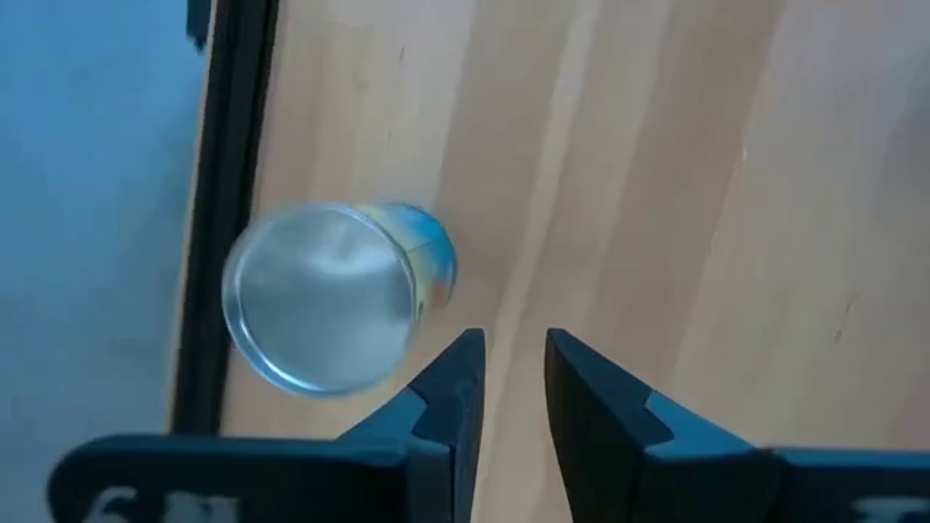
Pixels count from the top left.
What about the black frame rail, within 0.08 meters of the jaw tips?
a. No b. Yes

a.

